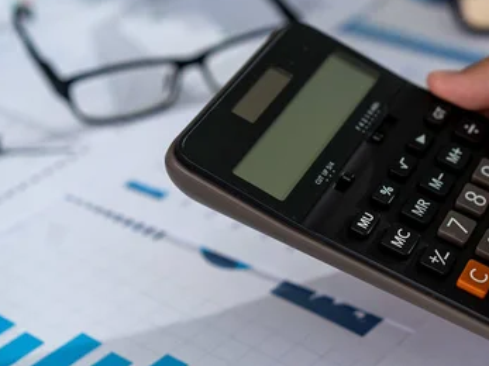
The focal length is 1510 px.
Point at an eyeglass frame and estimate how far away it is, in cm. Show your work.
Location: (147, 62)
Endpoints: (48, 82), (291, 6)
Apparent size = sqrt((291 - 48)^2 + (82 - 6)^2) = 255 px
Real size ≈ 12.6 cm
Depth = focal length * real size / apparent size = 1510 * 12.6 / 255 = 74.6 cm
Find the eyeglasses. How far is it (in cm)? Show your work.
Location: (151, 72)
Endpoints: (55, 92), (295, 19)
Apparent size = sqrt((295 - 55)^2 + (92 - 19)^2) = 251 px
Real size ≈ 12.4 cm
Depth = focal length * real size / apparent size = 1510 * 12.4 / 251 = 74.6 cm
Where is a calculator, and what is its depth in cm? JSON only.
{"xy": [386, 187], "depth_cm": 58.4}
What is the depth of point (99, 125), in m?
0.720
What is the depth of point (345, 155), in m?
0.593
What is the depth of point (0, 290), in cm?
61.6
